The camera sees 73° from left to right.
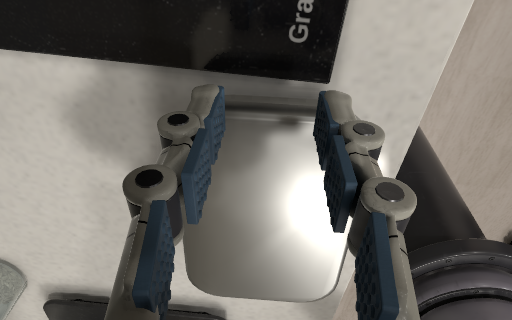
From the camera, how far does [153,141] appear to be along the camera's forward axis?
26.5 centimetres

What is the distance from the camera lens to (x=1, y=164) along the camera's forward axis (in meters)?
0.289

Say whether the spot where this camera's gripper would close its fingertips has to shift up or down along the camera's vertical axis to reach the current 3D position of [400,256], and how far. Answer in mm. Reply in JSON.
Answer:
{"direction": "down", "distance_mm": 33}

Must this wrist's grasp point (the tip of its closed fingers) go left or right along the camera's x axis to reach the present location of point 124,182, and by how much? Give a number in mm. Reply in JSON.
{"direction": "left", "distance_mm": 42}

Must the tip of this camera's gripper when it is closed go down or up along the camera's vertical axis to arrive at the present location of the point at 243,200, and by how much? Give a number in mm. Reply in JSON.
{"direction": "down", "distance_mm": 37}

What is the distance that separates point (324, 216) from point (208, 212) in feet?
0.248

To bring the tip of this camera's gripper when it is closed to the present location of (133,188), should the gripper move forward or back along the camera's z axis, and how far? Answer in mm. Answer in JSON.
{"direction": "back", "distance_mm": 46}

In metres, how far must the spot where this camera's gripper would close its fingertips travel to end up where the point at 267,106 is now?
0.055

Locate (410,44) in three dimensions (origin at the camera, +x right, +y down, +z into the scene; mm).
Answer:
(94, -70, 209)

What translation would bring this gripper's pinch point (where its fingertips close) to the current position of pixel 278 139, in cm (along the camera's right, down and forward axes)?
(0.7, 0.0, 5.3)

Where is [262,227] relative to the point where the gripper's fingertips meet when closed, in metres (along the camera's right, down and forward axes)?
(-0.001, 0.056, 0.091)

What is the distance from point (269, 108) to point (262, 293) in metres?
0.157

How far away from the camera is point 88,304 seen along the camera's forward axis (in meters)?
0.393

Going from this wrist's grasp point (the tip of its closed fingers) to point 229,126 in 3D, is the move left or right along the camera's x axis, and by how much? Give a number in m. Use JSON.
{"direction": "left", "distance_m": 0.020}

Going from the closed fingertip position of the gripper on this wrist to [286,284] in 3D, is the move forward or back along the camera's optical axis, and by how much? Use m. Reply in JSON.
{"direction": "forward", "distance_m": 0.124}

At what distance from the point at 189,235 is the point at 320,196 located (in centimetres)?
9.5

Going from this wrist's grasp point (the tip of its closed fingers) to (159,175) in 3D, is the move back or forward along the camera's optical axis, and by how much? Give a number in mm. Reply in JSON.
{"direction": "back", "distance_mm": 42}

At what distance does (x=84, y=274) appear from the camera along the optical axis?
1.258 ft

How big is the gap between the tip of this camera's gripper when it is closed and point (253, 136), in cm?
5.3

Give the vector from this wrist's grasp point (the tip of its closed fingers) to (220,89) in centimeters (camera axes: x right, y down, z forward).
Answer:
(-2.0, -1.8, 0.5)
